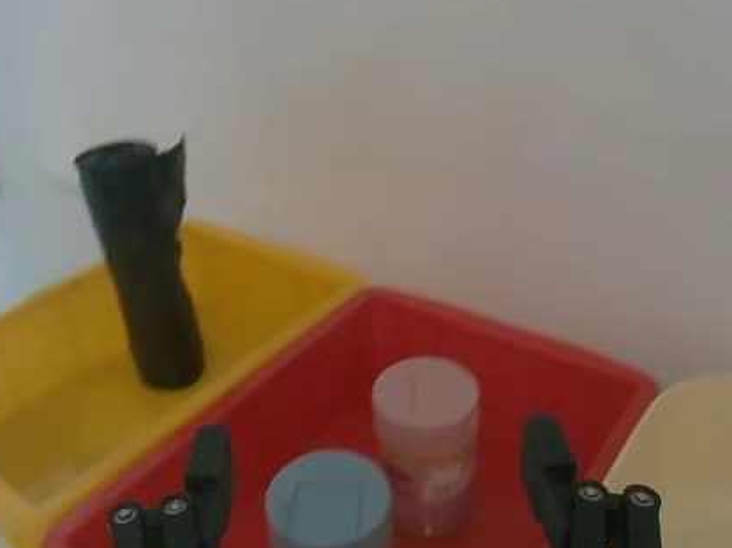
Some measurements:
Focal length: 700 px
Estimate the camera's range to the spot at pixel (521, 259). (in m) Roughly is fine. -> Its depth is about 0.44 metres.
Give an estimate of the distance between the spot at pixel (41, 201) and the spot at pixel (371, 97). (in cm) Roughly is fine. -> Approximately 47 centimetres.
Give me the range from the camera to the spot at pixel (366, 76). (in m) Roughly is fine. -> Depth: 0.45 metres.
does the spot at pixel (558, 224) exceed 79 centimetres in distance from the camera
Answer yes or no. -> No.
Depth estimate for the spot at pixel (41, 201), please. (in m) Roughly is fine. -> 0.76 metres from the camera.
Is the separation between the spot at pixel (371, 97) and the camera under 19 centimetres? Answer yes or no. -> No.
